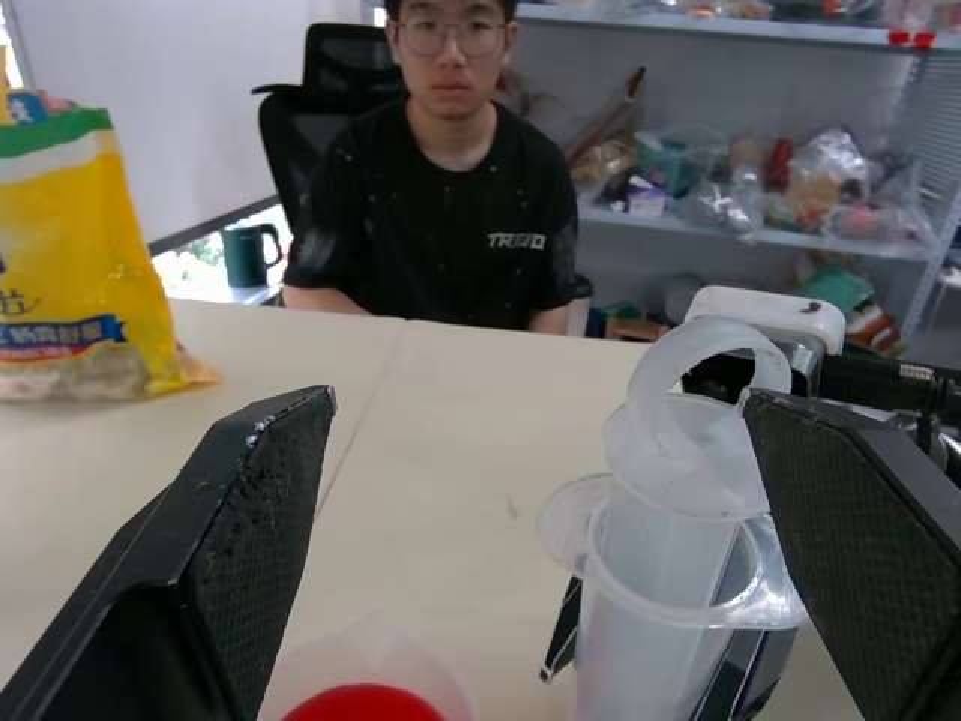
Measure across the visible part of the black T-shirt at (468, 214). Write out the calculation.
Physical size ≈ 43.0 cm
Opposite edges: (308, 198), (576, 225)
Size in pixels = sqrt((576 - 308)^2 + (225 - 198)^2) = 269 px
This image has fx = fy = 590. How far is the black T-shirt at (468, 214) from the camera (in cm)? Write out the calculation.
Depth = focal length * physical size / size in pixels = 590 * 43.0 / 269 = 94.3 cm
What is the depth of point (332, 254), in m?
0.930
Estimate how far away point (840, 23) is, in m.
1.342
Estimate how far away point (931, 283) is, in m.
1.428
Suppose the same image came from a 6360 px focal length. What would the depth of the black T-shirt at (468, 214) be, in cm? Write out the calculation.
Depth = focal length * physical size / size in pixels = 6360 * 43.0 / 269 = 1016.7 cm
